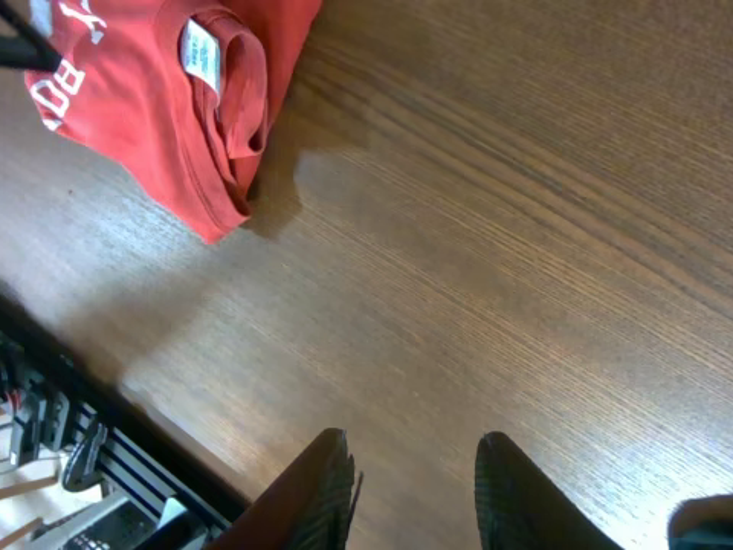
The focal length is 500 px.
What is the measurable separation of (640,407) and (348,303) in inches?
7.57

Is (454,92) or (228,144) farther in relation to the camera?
(228,144)

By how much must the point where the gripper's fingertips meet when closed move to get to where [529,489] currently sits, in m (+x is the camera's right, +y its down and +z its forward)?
(0.014, -0.005, -0.028)

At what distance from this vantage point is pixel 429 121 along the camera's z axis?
0.30m

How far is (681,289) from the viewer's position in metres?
0.25

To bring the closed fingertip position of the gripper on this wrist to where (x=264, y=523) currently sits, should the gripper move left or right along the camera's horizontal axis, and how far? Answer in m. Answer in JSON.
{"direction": "left", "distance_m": 0.020}

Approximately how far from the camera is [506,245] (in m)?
0.29

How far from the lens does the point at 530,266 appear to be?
0.931ft

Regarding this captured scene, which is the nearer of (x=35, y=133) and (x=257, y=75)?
(x=257, y=75)

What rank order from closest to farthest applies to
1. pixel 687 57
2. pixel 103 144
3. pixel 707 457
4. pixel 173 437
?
pixel 687 57
pixel 707 457
pixel 103 144
pixel 173 437

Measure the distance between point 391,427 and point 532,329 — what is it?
4.85 inches

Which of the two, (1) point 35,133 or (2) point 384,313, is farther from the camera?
(1) point 35,133

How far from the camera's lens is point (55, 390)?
0.47m

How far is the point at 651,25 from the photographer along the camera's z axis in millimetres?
237

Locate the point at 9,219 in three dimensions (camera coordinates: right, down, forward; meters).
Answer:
(-0.338, -0.053, 0.500)

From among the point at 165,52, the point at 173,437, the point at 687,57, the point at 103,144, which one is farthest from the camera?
the point at 173,437

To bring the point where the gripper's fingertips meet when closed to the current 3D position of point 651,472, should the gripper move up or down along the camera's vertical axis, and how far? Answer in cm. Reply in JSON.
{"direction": "down", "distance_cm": 8.0}

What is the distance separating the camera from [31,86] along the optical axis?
0.37 meters

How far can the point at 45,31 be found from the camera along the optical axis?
35.6 centimetres

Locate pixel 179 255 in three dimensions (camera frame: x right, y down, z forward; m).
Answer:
(-0.147, -0.015, 0.409)

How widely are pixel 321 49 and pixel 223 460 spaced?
331 millimetres

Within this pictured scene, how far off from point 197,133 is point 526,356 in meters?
0.25

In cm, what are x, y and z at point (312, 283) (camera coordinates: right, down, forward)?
(-3.7, 0.6, 35.6)

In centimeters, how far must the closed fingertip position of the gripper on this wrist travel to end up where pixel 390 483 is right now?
28.5

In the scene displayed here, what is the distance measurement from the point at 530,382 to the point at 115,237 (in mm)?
357

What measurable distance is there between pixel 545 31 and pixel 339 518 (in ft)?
0.87

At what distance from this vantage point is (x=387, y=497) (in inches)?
14.10
